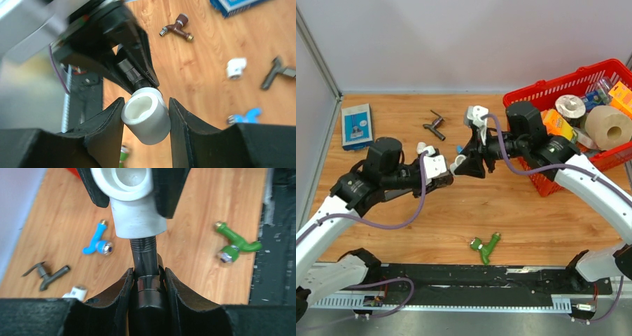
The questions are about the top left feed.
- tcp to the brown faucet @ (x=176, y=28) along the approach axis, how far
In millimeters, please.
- around 384 millimeters
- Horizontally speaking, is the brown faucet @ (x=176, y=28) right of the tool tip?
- yes
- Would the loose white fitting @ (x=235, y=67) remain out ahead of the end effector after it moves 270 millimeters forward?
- no
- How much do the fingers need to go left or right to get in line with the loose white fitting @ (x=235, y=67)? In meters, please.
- 0.251 meters to the right
